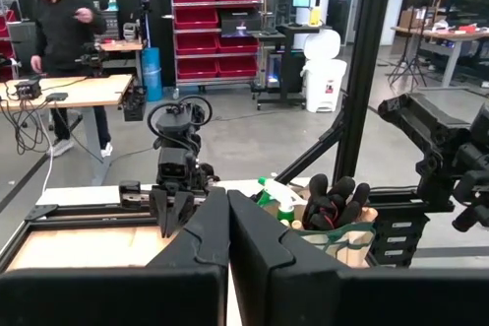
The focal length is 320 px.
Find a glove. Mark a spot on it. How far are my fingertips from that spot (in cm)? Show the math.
Where the fingertips would meet: at (227, 207), depth ≈ 11.0 cm
Glove: at (330, 213), depth ≈ 51.1 cm
Ahead = object depth - fingertip depth = 51.1 - 11.0 = 40.1 cm
Right of the fingertips ≈ 20.2 cm
Down from the fingertips ≈ 8.0 cm
Total distance = sqrt(ahead^2 + right^2 + down^2) = sqrt(40.1^2 + 20.2^2 + 8.0^2) = 45.6 cm
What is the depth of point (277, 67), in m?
4.14
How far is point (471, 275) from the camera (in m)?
0.04
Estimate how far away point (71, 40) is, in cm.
224.4
